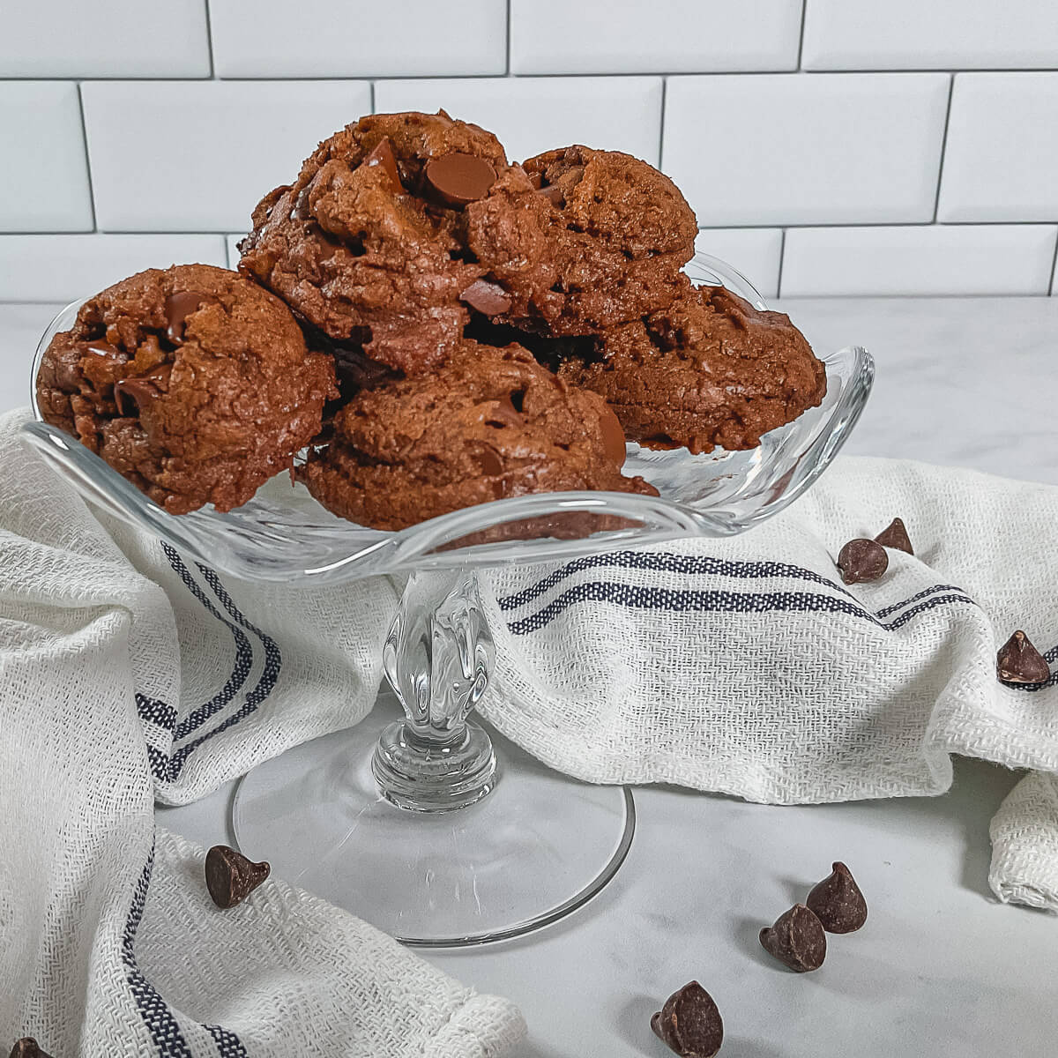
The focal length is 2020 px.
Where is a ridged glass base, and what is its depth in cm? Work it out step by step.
Position in the image: (432, 848)
Endpoints: (232, 814), (619, 864)
Span in the image = √((619 − 232)² + (864 − 814)²) = 390 px
Physical span ≈ 8.0 cm
Distance from the camera = focal length × physical span ÷ span in the image = 2020 × 8.0 ÷ 390 = 41.4 cm
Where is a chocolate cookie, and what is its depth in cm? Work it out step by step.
Position in the image: (465, 440)
Endpoints: (297, 472), (614, 421)
Span in the image = √((614 − 297)² + (472 − 421)²) = 321 px
Physical span ≈ 5.4 cm
Distance from the camera = focal length × physical span ÷ span in the image = 2020 × 5.4 ÷ 321 = 34.0 cm
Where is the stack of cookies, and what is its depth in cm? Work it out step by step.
Position in the image: (428, 339)
Endpoints: (42, 370), (783, 317)
Span in the image = √((783 − 42)² + (370 − 317)²) = 743 px
Physical span ≈ 12.9 cm
Distance from the camera = focal length × physical span ÷ span in the image = 2020 × 12.9 ÷ 743 = 35.1 cm
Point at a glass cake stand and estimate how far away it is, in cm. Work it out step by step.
Position in the image: (429, 762)
Endpoints: (252, 857), (861, 349)
Span in the image = √((861 − 252)² + (857 − 349)²) = 793 px
Physical span ≈ 15.9 cm
Distance from the camera = focal length × physical span ÷ span in the image = 2020 × 15.9 ÷ 793 = 40.5 cm
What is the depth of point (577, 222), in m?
0.372
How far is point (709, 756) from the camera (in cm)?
42.8
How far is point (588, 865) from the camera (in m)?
0.404
